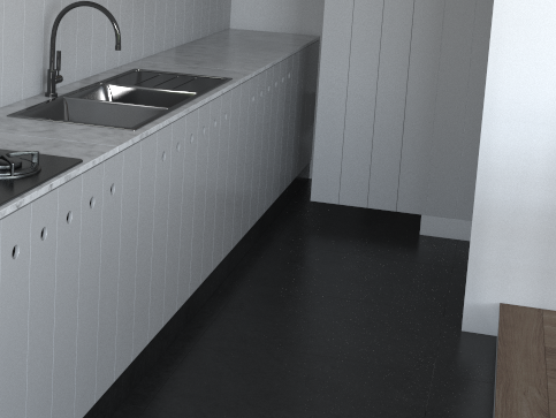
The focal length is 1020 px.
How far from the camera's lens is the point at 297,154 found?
5.83 m

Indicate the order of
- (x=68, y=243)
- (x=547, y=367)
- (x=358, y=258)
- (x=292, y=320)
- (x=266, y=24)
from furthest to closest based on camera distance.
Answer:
(x=266, y=24)
(x=358, y=258)
(x=292, y=320)
(x=547, y=367)
(x=68, y=243)

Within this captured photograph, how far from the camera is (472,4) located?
4995 millimetres

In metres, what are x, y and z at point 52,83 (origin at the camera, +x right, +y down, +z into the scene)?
(-0.83, -0.46, 3.69)

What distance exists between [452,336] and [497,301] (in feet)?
0.74

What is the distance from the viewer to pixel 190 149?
375 cm

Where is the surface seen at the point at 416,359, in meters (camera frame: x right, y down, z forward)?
(0.51, 0.55, 3.89)

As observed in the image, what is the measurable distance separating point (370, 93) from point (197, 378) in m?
2.13

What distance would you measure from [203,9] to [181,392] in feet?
8.87

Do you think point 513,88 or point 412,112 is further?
point 412,112

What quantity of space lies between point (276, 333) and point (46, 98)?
1.27m

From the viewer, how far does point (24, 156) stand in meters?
2.83

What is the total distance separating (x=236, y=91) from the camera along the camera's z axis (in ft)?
14.1

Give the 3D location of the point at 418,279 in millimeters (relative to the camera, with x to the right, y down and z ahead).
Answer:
(641, 313, 4723)

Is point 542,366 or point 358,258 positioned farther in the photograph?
point 358,258

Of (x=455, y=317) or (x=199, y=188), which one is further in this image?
(x=455, y=317)

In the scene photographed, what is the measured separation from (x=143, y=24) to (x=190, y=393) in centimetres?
192

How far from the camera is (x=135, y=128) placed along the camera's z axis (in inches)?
129

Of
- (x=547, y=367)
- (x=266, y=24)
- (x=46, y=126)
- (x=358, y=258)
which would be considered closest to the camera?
(x=46, y=126)

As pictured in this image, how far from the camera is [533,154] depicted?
12.9ft

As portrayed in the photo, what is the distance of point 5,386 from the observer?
99.1 inches

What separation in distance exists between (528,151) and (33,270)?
2.11m

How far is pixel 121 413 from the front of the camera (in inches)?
132
